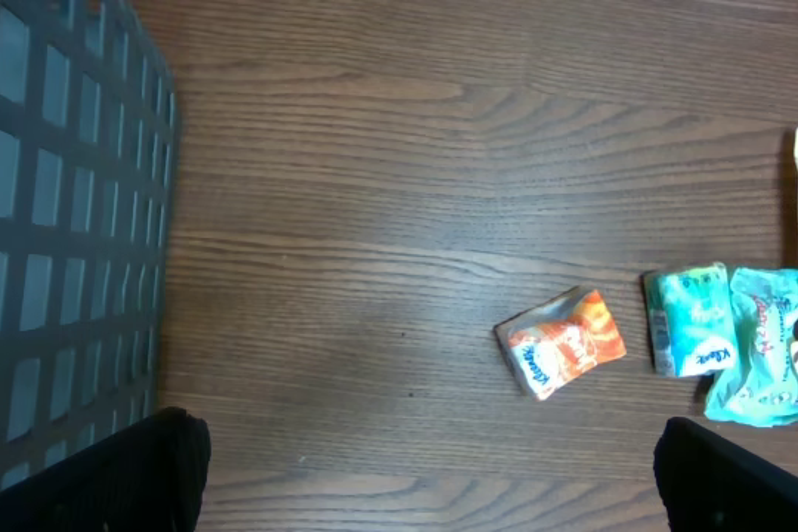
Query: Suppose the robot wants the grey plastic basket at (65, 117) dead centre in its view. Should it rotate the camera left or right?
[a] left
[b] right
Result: a
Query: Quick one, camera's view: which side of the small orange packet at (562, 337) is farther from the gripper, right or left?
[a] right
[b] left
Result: a
